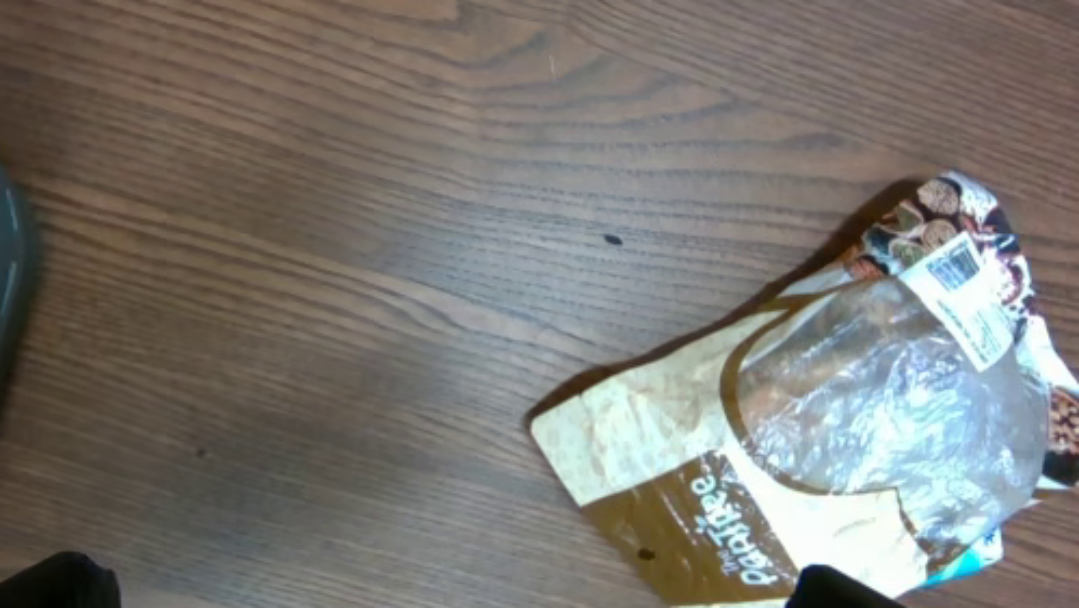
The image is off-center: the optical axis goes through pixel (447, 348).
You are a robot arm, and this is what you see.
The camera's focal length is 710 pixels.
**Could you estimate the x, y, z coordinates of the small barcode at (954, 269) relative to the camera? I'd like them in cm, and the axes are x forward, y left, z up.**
(28.5, -20.8, 3.2)

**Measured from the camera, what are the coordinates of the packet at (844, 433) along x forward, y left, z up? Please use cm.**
(28.0, -16.0, -3.4)

